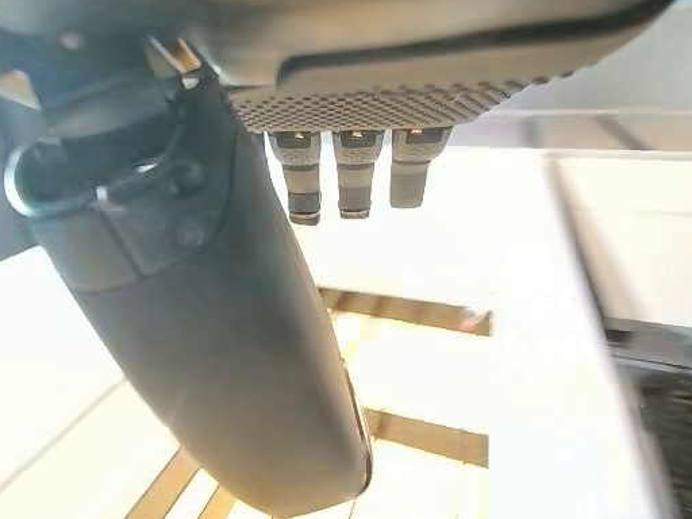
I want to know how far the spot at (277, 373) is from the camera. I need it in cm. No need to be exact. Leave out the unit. 7
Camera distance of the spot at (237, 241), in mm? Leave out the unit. 58
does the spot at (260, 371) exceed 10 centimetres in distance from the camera no
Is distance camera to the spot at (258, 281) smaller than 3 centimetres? no
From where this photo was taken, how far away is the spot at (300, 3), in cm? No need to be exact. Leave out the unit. 5
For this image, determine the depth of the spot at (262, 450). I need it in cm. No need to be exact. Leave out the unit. 8
